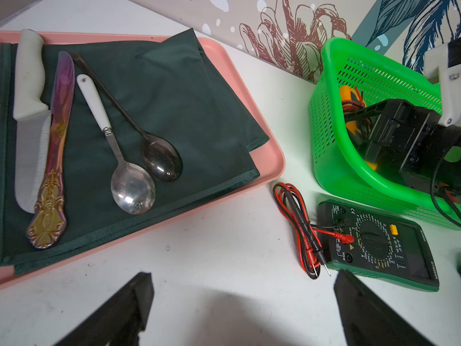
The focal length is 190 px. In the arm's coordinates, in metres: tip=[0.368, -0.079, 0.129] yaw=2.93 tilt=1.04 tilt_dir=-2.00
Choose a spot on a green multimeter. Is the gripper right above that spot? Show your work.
Green multimeter: at (389, 251)
Where the gripper would land: (205, 285)
Gap right in the picture ≈ 0.226 m
Gap up in the picture ≈ 0.034 m
Picture right, in the arm's axes = (cos(yaw), sin(yaw)) = (cos(2.93), sin(2.93)) = (-0.978, 0.210)
Picture up, in the arm's axes = (-sin(yaw), cos(yaw)) = (-0.210, -0.978)
Move = gap right · picture right + gap up · picture up = 0.226 · (-0.978, 0.210) + 0.034 · (-0.210, -0.978) = (-0.228, 0.014) m
Goal = tip + move = (0.368, -0.079) + (-0.228, 0.014) = (0.140, -0.065) m
Distance to move = √((-0.228)² + 0.014²) = 0.228 m
Lined up (within 0.02 m)? 0.228 ≥ 0.02, so no
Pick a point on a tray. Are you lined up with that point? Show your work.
Tray: at (268, 162)
Where the gripper would land: (205, 285)
Gap right in the picture ≈ 0.075 m
Gap up in the picture ≈ 0.143 m
Picture right, in the arm's axes = (cos(yaw), sin(yaw)) = (cos(2.93), sin(2.93)) = (-0.978, 0.210)
Picture up, in the arm's axes = (-sin(yaw), cos(yaw)) = (-0.210, -0.978)
Move = gap right · picture right + gap up · picture up = 0.075 · (-0.978, 0.210) + 0.143 · (-0.210, -0.978) = (-0.103, -0.124) m
Goal = tip + move = (0.368, -0.079) + (-0.103, -0.124) = (0.265, -0.203) m
Distance to move = √((-0.103)² + (-0.124)²) = 0.161 m
Lined up (within 0.02 m)? 0.161 ≥ 0.02, so no
